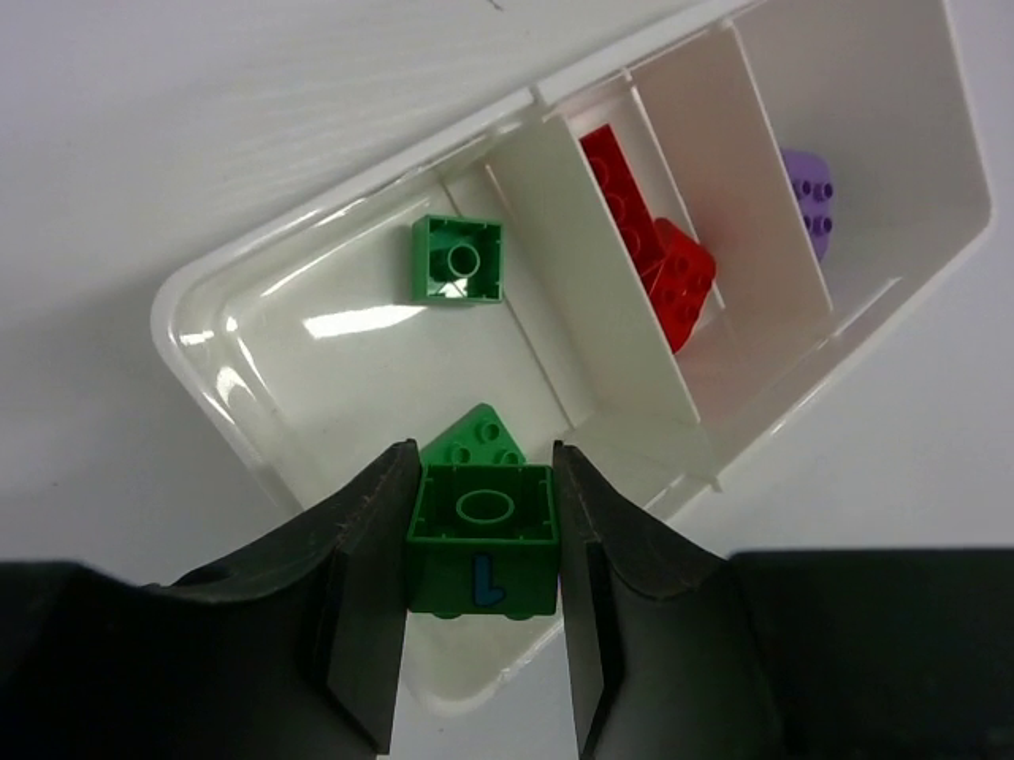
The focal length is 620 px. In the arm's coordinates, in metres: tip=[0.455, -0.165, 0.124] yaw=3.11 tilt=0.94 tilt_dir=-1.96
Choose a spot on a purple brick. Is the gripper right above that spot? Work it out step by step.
Purple brick: at (808, 170)
Spot straight below the gripper: (484, 457)
Error right in the picture ≈ 0.195 m
Error up in the picture ≈ 0.116 m
Picture right, in the arm's axes = (cos(yaw), sin(yaw)) = (cos(3.11), sin(3.11)) = (-1.000, 0.032)
Picture up, in the arm's axes = (-sin(yaw), cos(yaw)) = (-0.032, -1.000)
Move = error right · picture right + error up · picture up = 0.195 · (-1.000, 0.032) + 0.116 · (-0.032, -1.000) = (-0.199, -0.110) m
Goal = tip + move = (0.455, -0.165) + (-0.199, -0.110) = (0.256, -0.275) m
Distance to move = √((-0.199)² + (-0.110)²) = 0.227 m
Lined up (within 0.02 m)? 0.227 ≥ 0.02, so no
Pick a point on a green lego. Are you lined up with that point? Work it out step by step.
Green lego: at (477, 439)
Spot straight below the gripper: (484, 457)
Error right in the picture ≈ 0.041 m
Error up in the picture ≈ -0.008 m (as if seen from straight overhead; perspective puts the point's pixel above the landing spot)
Picture right, in the arm's axes = (cos(yaw), sin(yaw)) = (cos(3.11), sin(3.11)) = (-1.000, 0.032)
Picture up, in the arm's axes = (-sin(yaw), cos(yaw)) = (-0.032, -1.000)
Move = error right · picture right + error up · picture up = 0.041 · (-1.000, 0.032) + (-0.008) · (-0.032, -1.000) = (-0.041, 0.009) m
Goal = tip + move = (0.455, -0.165) + (-0.041, 0.009) = (0.414, -0.156) m
Distance to move = √((-0.041)² + 0.009²) = 0.042 m
Lined up (within 0.02 m)? 0.042 ≥ 0.02, so no
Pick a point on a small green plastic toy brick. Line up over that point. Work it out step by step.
Small green plastic toy brick: at (455, 249)
Spot straight below the gripper: (484, 457)
Error right in the picture ≈ 0.027 m (as if seen from straight overhead; perspective puts the point's pixel left of the landing spot)
Error up in the picture ≈ 0.069 m
Picture right, in the arm's axes = (cos(yaw), sin(yaw)) = (cos(3.11), sin(3.11)) = (-1.000, 0.032)
Picture up, in the arm's axes = (-sin(yaw), cos(yaw)) = (-0.032, -1.000)
Move = error right · picture right + error up · picture up = 0.027 · (-1.000, 0.032) + 0.069 · (-0.032, -1.000) = (-0.029, -0.068) m
Goal = tip + move = (0.455, -0.165) + (-0.029, -0.068) = (0.426, -0.233) m
Distance to move = √((-0.029)² + (-0.068)²) = 0.074 m
Lined up before the move (within 0.02 m)? 0.074 ≥ 0.02, so no
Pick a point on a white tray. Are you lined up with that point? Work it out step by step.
White tray: at (290, 331)
Spot straight below the gripper: (484, 457)
Error right in the picture ≈ -0.032 m
Error up in the picture ≈ 0.036 m
Picture right, in the arm's axes = (cos(yaw), sin(yaw)) = (cos(3.11), sin(3.11)) = (-1.000, 0.032)
Picture up, in the arm's axes = (-sin(yaw), cos(yaw)) = (-0.032, -1.000)
Move = error right · picture right + error up · picture up = -0.032 · (-1.000, 0.032) + 0.036 · (-0.032, -1.000) = (0.031, -0.037) m
Goal = tip + move = (0.455, -0.165) + (0.031, -0.037) = (0.486, -0.202) m
Distance to move = √(0.031² + (-0.037)²) = 0.048 m
Lined up (within 0.02 m)? 0.048 ≥ 0.02, so no
